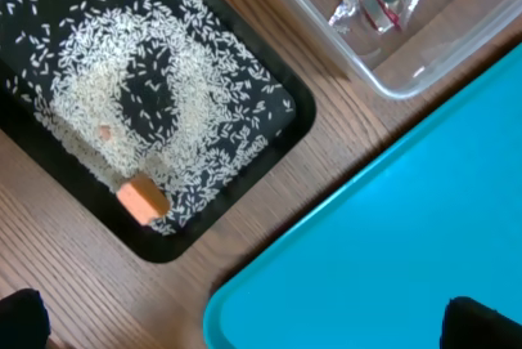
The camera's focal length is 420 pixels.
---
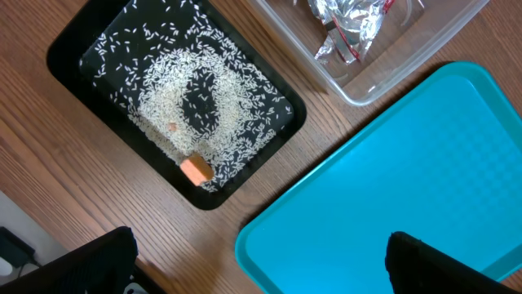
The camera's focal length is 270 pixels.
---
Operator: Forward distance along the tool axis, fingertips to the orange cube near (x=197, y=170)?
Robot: 0.207 meters
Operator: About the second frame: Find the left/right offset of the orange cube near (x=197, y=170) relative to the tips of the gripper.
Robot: left 0.079 meters
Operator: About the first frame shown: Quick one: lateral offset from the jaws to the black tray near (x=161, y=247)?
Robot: left 0.074 meters
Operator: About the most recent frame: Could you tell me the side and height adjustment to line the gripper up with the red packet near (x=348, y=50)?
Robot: right 0.105 meters / up 0.037 meters
